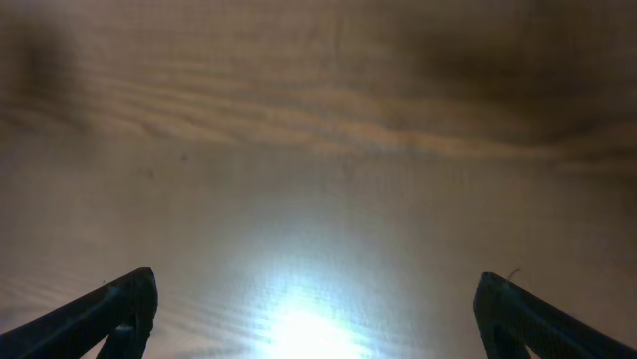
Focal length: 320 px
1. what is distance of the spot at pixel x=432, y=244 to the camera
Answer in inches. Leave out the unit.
9.7
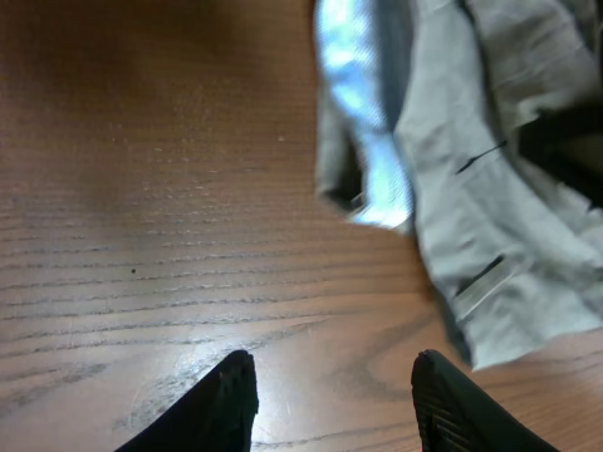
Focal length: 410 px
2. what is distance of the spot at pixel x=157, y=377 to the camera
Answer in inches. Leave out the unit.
8.0
